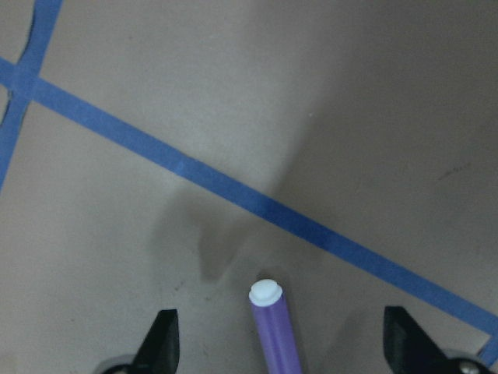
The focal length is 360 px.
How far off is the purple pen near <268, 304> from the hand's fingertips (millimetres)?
9 millimetres
